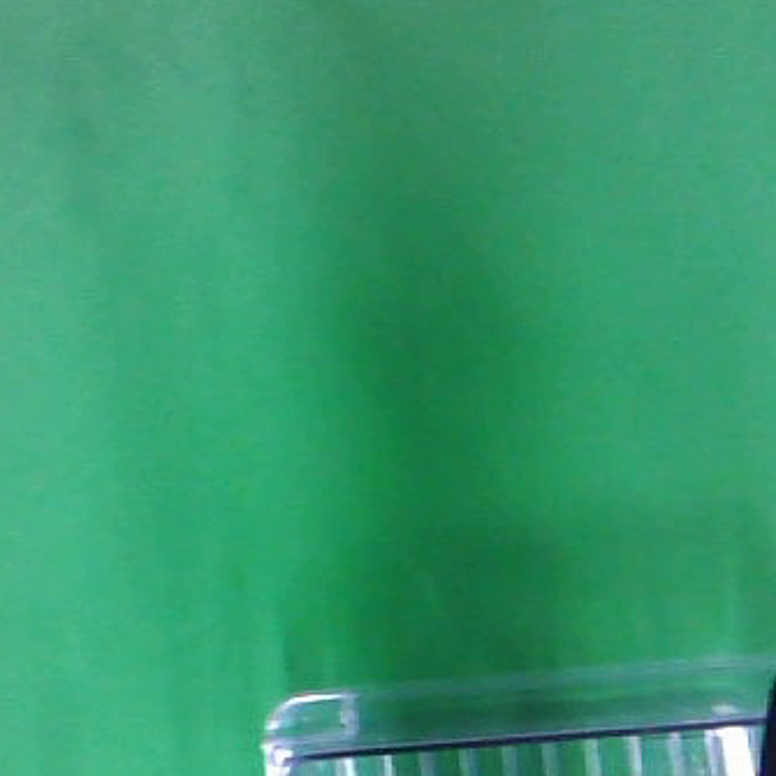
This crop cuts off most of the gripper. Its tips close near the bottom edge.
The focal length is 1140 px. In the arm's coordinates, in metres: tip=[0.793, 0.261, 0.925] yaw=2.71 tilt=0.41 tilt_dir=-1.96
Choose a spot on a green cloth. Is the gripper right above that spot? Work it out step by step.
Green cloth: pixel (100, 350)
Where the gripper would land: (296, 603)
Gap right in the image ≈ -0.056 m
Gap up in the image ≈ 0.069 m
Image right, in the arm's axes = (cos(yaw), sin(yaw)) = (cos(2.71), sin(2.71)) = (-0.908, 0.418)
Image up, in the arm's axes = (-sin(yaw), cos(yaw)) = (-0.418, -0.908)
Move = gap right · image right + gap up · image up = -0.056 · (-0.908, 0.418) + 0.069 · (-0.418, -0.908) = (0.022, -0.086) m
Goal = tip + move = (0.793, 0.261) + (0.022, -0.086) = (0.815, 0.175) m
Distance to move = √(0.022² + (-0.086)²) = 0.089 m
Lined up (within 0.02 m)? 0.089 ≥ 0.02, so no
